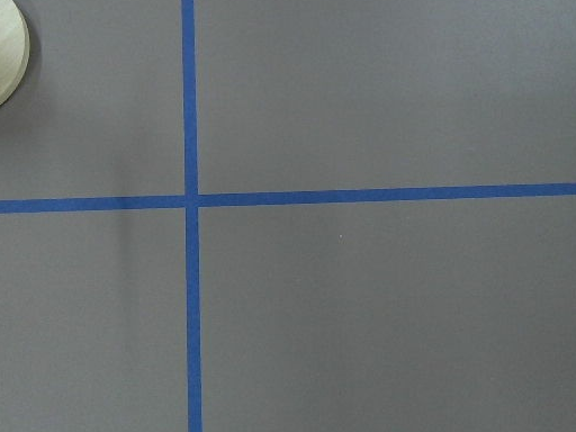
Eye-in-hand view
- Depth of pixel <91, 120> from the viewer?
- 41.3 cm
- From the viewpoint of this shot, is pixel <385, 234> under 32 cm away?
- no
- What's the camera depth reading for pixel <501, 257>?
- 42.0 cm
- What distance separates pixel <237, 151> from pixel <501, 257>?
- 22.9 cm
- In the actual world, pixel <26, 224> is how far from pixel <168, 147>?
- 12.1 cm
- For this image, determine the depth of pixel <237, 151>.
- 41.8 cm
